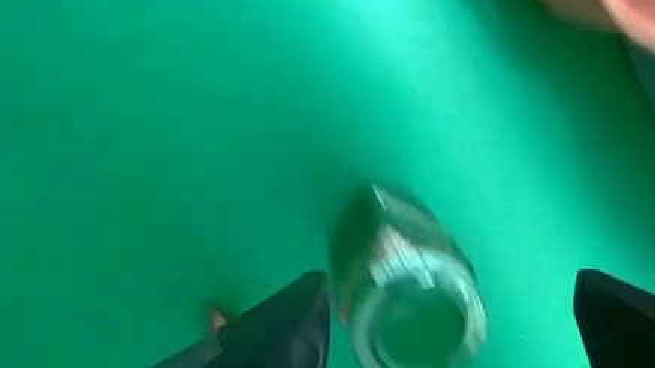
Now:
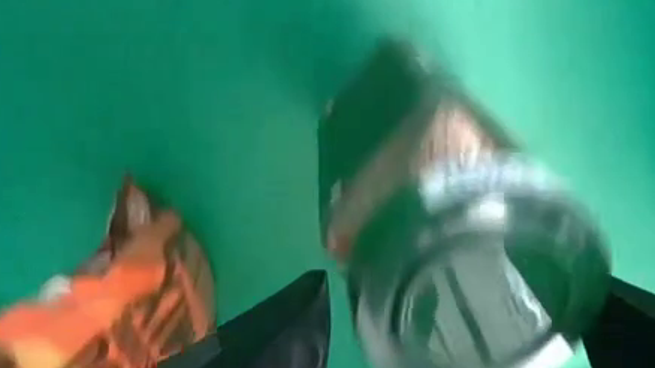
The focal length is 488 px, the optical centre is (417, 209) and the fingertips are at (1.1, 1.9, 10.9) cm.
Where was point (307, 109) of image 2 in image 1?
[320, 235]
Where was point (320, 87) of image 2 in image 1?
[327, 219]
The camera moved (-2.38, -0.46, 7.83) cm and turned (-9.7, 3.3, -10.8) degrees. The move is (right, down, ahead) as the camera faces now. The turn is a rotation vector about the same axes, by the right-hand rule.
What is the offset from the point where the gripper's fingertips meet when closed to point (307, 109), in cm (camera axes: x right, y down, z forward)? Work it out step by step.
In image 1: (320, 235)
Lens distortion: small
With the camera's turn undone = (320, 235) rotated by (9.7, -3.3, 10.8) degrees = (294, 131)
Shift in y = 131 - 109 = 22 px
Pixels from centre = 131 - 209 = -78 px
Depth = (focal length · move down - pixels from centre · move ahead) / shift = (488 · (-0.46) - (-78) · 7.83) / 22 = (-224.48 - (-610.74)) / 22 = 386.26 / 22 = 17.6 cm
Right of the camera = (x - centre x) · depth / focal length = (307 - 417) · 17.6 / 488 = -4.0 cm
Down from the camera = (y - centre y) · depth / focal length = (109 - 209) · 17.6 / 488 = -3.6 cm
From the fingertips = (right, down, depth) - fingertips = (-4.0, -3.6, 17.6) - (1.1, 1.9, 10.9) = (-5.1, -5.5, 6.7) cm
Between the fingers? no
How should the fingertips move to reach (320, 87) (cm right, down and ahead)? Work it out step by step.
In image 1: (327, 219)
Lens distortion: small
With the camera's turn undone = (327, 219) rotated by (9.7, -3.3, 10.8) degrees = (304, 116)
Shift in y = 116 - 87 = 29 px
Pixels from centre = 116 - 209 = -93 px
Depth = (focal length · move down - pixels from centre · move ahead) / shift = (488 · (-0.46) - (-93) · 7.83) / 29 = (-224.48 - (-728.19)) / 29 = 503.71 / 29 = 17.4 cm
Right of the camera = (x - centre x) · depth / focal length = (320 - 417) · 17.4 / 488 = -3.5 cm
Down from the camera = (y - centre y) · depth / focal length = (87 - 209) · 17.4 / 488 = -4.3 cm
From the fingertips = (right, down, depth) - fingertips = (-3.5, -4.3, 17.4) - (1.1, 1.9, 10.9) = (-4.6, -6.2, 6.5) cm
Between the fingers? no
